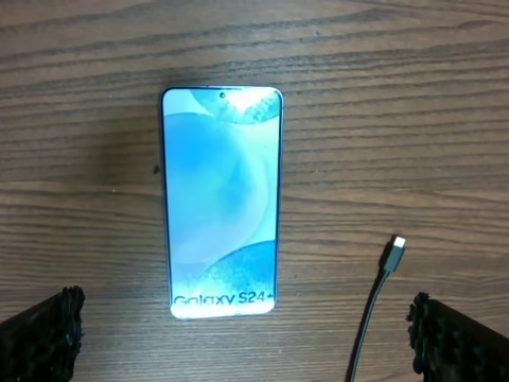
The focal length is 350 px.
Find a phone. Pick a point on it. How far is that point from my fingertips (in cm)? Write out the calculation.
Where the fingertips would meet: at (248, 314), depth ≈ 9.5 cm
Phone: at (222, 120), depth ≈ 21.3 cm
Ahead = object depth - fingertip depth = 21.3 - 9.5 = 11.8 cm
Right of the fingertips ≈ -1.8 cm
Down from the fingertips ≈ -7.8 cm
Straight-line distance = √(ahead² + right² + down²) = √(11.8² + (-1.8)² + (-7.8)²) = 14.3 cm
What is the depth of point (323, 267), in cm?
26.0
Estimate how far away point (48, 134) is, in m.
0.208
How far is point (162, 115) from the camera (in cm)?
20.8
